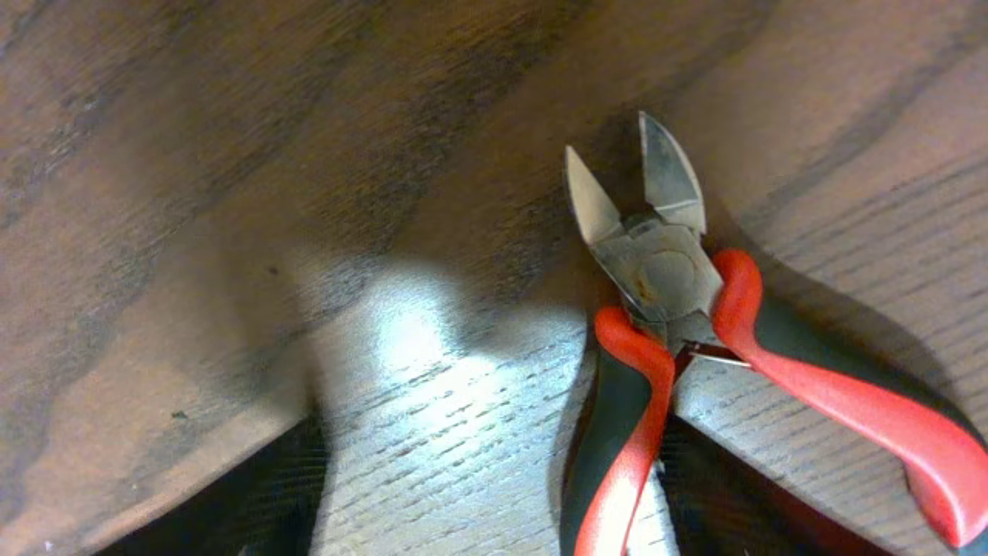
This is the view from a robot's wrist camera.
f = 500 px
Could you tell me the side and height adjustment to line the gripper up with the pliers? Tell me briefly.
To aim the arm at the pliers, jog it 1.2 inches right and 1.4 inches up.
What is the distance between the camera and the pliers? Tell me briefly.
Seen from the camera, the pliers lies at a depth of 2.9 inches.
